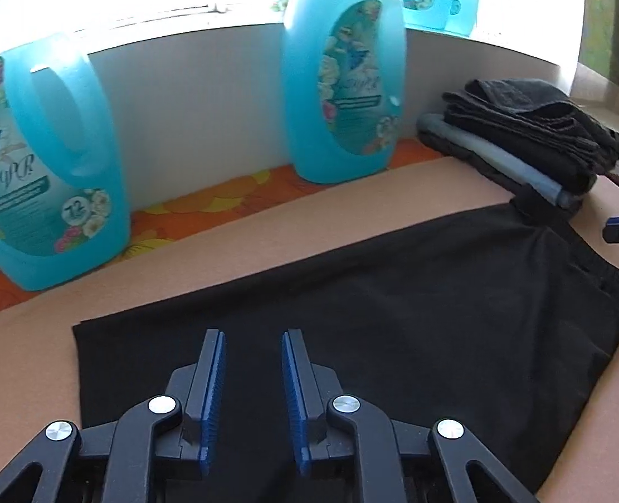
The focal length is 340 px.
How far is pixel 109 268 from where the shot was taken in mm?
273

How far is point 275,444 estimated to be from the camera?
0.17m

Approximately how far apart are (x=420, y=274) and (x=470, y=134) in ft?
0.99

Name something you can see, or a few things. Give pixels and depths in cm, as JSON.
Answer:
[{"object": "orange flowered strip", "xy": [205, 210], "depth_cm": 35.1}]

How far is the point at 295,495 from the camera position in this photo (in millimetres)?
145

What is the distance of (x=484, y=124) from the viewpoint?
418mm

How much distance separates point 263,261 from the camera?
0.936ft

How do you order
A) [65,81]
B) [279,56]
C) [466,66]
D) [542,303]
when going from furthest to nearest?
[466,66]
[279,56]
[542,303]
[65,81]

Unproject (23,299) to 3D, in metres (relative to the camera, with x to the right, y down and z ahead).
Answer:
(-0.267, 0.047, 0.239)

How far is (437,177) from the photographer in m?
0.41

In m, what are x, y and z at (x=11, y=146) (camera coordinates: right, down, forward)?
(-0.216, -0.080, 0.173)

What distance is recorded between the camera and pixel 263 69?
0.33m

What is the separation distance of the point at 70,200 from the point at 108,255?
72mm

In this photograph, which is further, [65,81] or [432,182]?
[432,182]

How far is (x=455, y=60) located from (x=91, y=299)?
0.61m

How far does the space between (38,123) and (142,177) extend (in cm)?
14.9

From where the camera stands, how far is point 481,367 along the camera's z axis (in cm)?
20.5
